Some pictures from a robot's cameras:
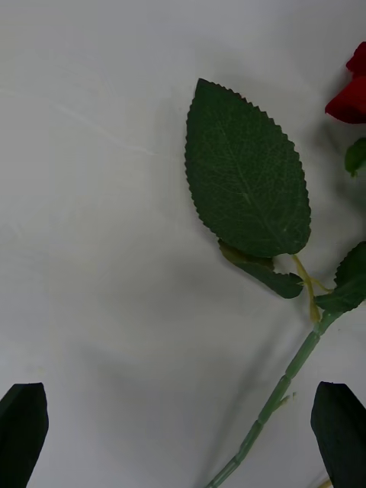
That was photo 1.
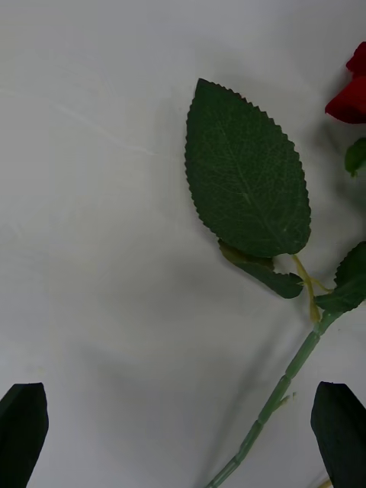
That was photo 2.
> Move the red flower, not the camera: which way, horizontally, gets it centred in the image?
left
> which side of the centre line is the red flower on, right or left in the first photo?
right
